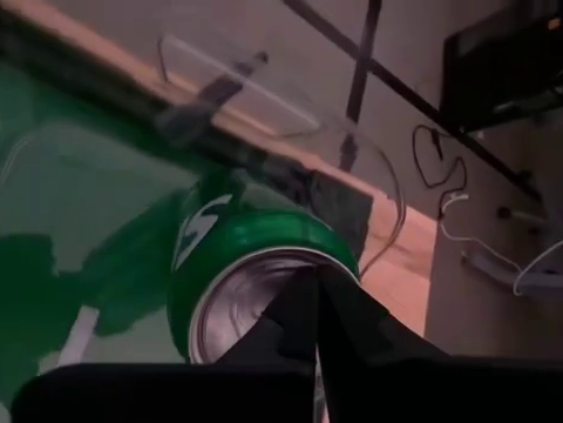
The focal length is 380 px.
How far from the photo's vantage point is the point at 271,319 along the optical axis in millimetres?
72

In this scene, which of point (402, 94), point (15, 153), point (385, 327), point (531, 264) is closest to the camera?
point (385, 327)

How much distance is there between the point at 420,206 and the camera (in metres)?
1.773

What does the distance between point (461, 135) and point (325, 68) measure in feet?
3.034

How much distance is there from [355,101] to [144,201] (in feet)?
4.891

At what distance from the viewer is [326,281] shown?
0.300 ft

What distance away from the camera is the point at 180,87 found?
22.1 cm

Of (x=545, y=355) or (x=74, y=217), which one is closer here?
(x=74, y=217)

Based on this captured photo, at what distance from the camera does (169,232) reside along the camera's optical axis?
0.218m

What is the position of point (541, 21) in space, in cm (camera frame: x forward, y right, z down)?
(172.0, 114.2, -83.4)

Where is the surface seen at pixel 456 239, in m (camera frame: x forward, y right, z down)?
(1.905, 0.858, 0.136)

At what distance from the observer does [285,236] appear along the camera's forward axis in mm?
112

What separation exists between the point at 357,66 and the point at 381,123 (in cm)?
26.1

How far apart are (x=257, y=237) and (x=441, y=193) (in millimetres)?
1924

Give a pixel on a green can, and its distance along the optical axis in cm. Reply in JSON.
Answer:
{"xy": [259, 276], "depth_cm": 11.0}

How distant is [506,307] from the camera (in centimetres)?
208.9

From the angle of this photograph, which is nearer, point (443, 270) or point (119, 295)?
point (119, 295)

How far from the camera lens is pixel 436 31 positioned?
201.8 centimetres
